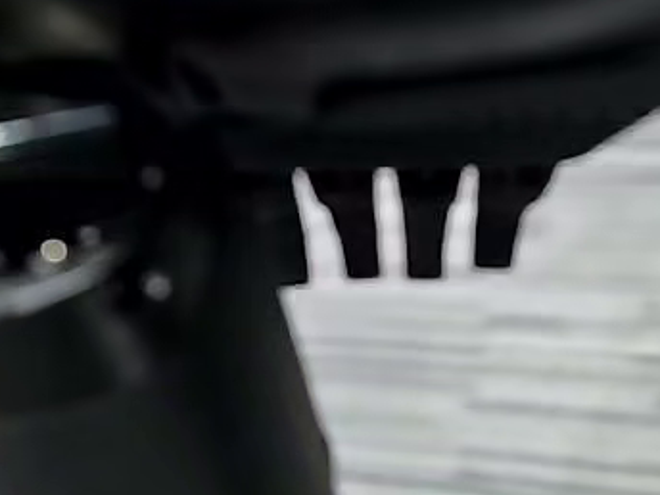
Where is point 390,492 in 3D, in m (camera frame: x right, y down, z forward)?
(0.065, 0.265, 0.609)

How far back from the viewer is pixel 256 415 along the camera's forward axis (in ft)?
0.28

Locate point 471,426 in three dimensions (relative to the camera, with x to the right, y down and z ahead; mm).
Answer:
(153, 197, 609)

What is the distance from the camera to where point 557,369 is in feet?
1.98

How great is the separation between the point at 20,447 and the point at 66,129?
39mm

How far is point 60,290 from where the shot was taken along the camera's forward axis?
7.0 cm

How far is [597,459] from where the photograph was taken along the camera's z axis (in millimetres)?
552

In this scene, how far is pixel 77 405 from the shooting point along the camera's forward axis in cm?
7.4

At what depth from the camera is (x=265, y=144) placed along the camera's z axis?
2.94 inches

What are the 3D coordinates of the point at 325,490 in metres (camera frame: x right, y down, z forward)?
(-0.001, 0.042, 0.099)

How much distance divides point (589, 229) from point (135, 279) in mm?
678

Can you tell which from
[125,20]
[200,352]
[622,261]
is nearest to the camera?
[125,20]

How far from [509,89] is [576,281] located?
2.100ft

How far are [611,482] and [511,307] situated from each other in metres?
0.21

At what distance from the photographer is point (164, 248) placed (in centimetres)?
7.6

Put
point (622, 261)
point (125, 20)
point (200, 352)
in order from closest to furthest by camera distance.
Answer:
point (125, 20), point (200, 352), point (622, 261)

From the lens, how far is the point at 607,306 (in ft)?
2.02

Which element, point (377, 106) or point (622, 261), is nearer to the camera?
point (377, 106)

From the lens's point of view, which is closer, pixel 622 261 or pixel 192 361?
pixel 192 361

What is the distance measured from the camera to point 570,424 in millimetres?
575

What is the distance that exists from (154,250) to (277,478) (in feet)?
0.13
